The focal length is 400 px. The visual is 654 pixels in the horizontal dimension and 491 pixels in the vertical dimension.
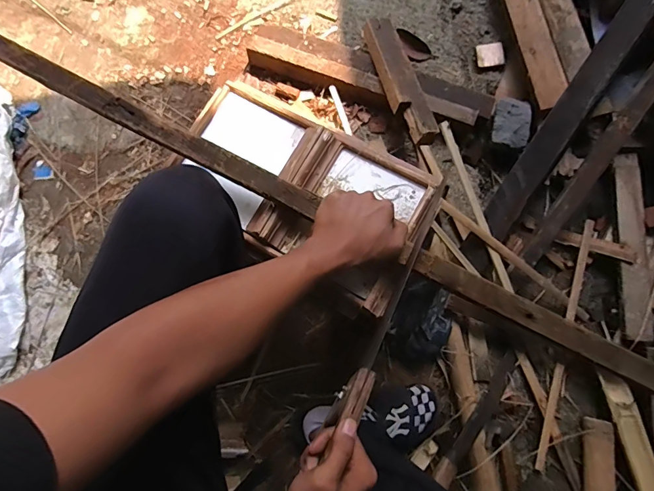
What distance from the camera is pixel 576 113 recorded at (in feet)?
2.54

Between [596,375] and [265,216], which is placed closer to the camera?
[265,216]

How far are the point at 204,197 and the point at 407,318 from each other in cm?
49.0

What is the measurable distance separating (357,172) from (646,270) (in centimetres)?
61.5

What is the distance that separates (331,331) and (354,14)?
768mm

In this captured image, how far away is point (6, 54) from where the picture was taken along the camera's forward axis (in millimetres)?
535

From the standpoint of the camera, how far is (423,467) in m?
0.76

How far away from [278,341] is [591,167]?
0.68 m

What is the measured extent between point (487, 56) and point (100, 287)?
956mm

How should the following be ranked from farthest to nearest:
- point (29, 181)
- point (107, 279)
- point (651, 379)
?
point (29, 181)
point (651, 379)
point (107, 279)

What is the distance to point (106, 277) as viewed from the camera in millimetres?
378

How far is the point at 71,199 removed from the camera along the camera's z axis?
87.1 cm

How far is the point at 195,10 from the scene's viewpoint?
0.98 meters

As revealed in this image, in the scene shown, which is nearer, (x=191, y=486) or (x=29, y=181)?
(x=191, y=486)

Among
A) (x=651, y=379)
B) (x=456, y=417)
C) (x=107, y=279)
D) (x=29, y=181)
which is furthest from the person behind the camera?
(x=29, y=181)

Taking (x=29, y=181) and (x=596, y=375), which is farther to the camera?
(x=29, y=181)

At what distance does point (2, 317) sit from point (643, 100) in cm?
131.1

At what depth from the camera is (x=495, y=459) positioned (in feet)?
2.46

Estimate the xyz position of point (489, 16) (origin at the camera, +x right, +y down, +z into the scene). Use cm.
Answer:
(38.9, -55.5, 99.0)

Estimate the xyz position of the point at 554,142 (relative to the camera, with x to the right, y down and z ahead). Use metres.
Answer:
(0.426, -0.195, 0.779)

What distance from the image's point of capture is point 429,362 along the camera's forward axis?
799 mm

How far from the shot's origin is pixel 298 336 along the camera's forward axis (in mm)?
820

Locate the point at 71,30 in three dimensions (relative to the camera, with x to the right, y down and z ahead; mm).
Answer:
(-647, -543, 963)
